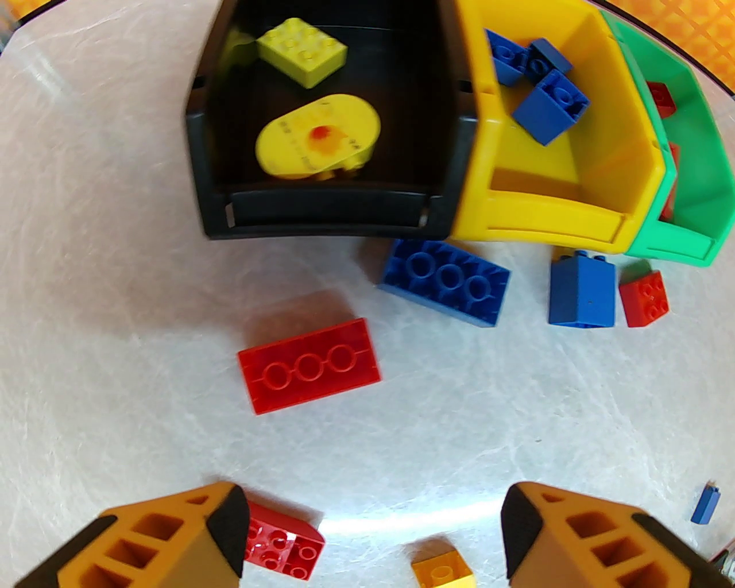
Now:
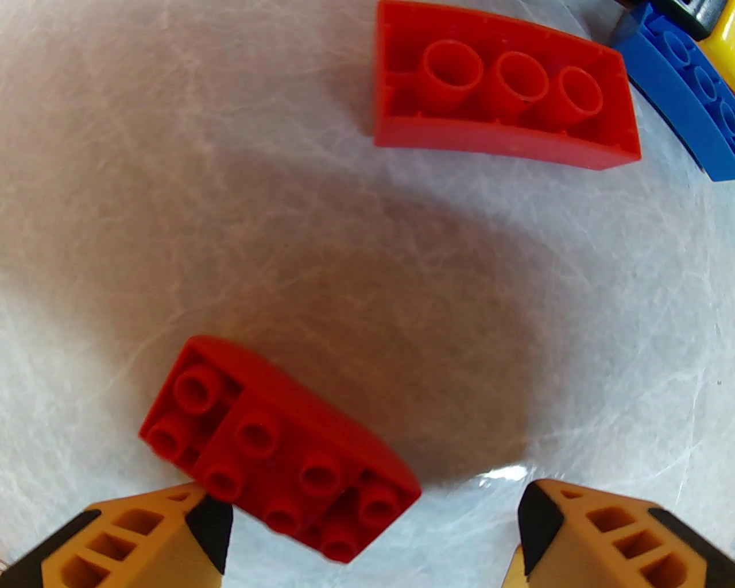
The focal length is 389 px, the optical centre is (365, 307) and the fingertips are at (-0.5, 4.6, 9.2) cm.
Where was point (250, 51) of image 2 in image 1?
[191, 362]
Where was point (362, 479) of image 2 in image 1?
[297, 541]
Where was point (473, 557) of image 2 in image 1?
[385, 573]
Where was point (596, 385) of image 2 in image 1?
[415, 475]
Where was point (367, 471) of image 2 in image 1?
[298, 537]
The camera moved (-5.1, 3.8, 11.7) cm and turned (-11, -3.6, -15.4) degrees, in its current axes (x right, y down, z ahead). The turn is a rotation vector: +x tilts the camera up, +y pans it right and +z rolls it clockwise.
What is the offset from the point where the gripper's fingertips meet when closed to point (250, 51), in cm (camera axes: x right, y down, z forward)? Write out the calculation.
Same point in image 1: (191, 362)
Lens distortion: too large to triangulate
Depth ~ 8.4 cm
Right of the camera ~ -3.2 cm
Down from the camera ~ -7.0 cm
From the fingertips = (right, down, depth) - fingertips = (-3.2, -7.0, 8.4) - (-0.5, 4.6, 9.2) = (-2.7, -11.6, -0.8) cm
Between the fingers? no
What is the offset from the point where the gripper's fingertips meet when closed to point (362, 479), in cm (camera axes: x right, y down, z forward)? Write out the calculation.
Same point in image 1: (297, 541)
Lens distortion: too large to triangulate
Depth ~ 8.1 cm
Right of the camera ~ -0.1 cm
Down from the camera ~ 3.9 cm
From the fingertips = (right, down, depth) - fingertips = (-0.1, 3.9, 8.1) - (-0.5, 4.6, 9.2) = (0.4, -0.7, -1.1) cm
Between the fingers? maybe
